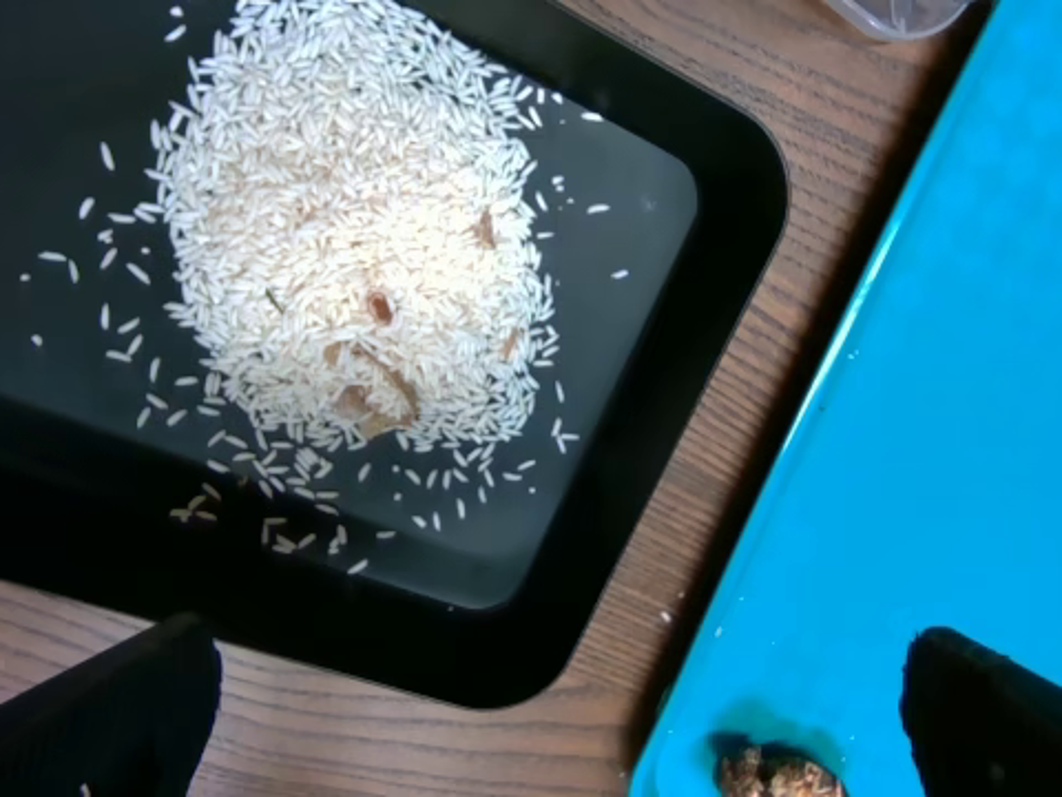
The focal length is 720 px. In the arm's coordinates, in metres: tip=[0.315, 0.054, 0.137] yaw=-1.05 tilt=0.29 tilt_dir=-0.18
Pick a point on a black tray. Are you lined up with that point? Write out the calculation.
Black tray: at (34, 488)
Spot straight below the gripper: (478, 403)
Offset right in the picture ≈ -0.131 m
Offset up in the picture ≈ -0.021 m
Picture right, in the arm's axes = (cos(yaw), sin(yaw)) = (cos(-1.05), sin(-1.05)) = (0.498, -0.867)
Picture up, in the arm's axes = (-sin(yaw), cos(yaw)) = (0.867, 0.498)
Move = offset right * picture right + offset up * picture up = -0.131 * (0.498, -0.867) + (-0.021) * (0.867, 0.498) = (-0.083, 0.103) m
Target = tip + move = (0.315, 0.054) + (-0.083, 0.103) = (0.232, 0.157) m
Length of the move = sqrt((-0.083)^2 + 0.103^2) = 0.132 m
Lined up (within 0.02 m)? 0.132 >= 0.02, so no
